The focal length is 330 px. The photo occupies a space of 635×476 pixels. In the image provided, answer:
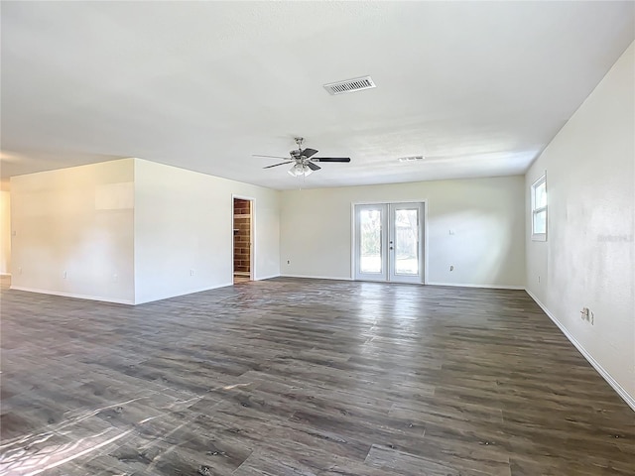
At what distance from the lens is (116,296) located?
610 cm

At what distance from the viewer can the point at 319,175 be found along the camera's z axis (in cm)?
736

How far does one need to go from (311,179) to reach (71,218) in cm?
512

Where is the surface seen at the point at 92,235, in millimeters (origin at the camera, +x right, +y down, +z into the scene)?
(-4357, -48, 6402)

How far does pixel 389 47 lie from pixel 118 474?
3.12 meters

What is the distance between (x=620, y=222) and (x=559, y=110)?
1717 mm

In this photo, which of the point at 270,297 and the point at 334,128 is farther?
the point at 270,297

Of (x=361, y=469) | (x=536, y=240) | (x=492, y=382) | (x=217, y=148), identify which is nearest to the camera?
(x=361, y=469)

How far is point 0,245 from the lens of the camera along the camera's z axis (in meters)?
10.7

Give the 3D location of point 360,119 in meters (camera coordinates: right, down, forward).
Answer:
(0.51, -1.39, 3.88)

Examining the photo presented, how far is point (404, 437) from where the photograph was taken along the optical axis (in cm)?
203

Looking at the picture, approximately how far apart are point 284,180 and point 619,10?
6736mm

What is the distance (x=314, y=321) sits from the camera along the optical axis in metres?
4.82

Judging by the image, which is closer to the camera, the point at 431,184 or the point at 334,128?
the point at 334,128

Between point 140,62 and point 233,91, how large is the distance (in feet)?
2.60

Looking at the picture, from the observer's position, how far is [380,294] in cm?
704

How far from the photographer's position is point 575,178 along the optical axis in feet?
12.0

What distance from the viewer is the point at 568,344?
371cm

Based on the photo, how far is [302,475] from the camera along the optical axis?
171 cm

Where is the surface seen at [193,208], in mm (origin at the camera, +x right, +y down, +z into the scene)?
(-2669, -633, 7137)

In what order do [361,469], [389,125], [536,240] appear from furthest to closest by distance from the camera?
[536,240]
[389,125]
[361,469]

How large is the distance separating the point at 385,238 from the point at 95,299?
6696mm
